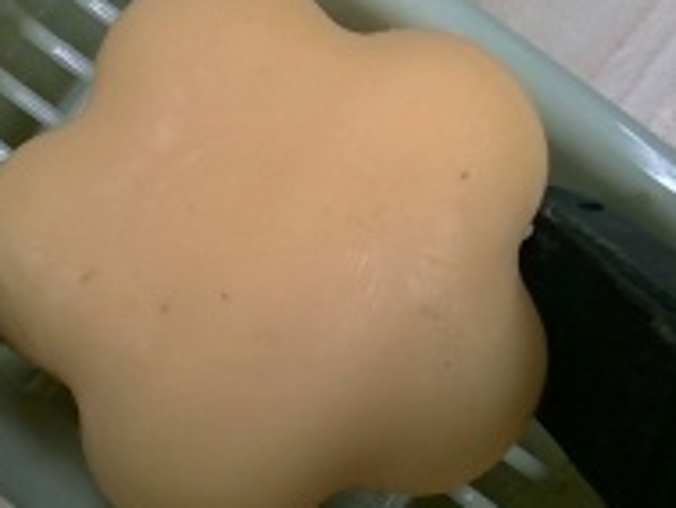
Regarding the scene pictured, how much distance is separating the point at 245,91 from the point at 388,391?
3.3 cm

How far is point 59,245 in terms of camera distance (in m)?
0.07

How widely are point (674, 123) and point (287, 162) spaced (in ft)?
0.29

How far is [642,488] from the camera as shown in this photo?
0.262ft

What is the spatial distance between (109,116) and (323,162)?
0.89 inches

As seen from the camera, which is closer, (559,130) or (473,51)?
(473,51)

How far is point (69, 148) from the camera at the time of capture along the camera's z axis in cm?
7.7

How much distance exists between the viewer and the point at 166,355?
7.3cm

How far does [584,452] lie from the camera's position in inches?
3.46

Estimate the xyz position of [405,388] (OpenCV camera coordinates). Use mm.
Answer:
(6, 13, 79)

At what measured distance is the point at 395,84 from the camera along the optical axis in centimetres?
8.2

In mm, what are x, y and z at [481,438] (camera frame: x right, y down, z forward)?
(14, 19, 83)

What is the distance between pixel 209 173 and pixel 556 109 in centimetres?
5.3

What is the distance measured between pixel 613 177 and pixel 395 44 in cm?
4.1

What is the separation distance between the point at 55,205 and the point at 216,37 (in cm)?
2.4

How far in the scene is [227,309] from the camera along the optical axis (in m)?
0.07

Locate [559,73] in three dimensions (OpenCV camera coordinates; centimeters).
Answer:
(2.9, -2.4, 11.0)

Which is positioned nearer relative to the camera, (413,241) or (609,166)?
(413,241)

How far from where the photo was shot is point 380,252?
7.8 centimetres

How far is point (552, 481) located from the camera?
11.4 cm

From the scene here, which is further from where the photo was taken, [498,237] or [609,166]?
[609,166]
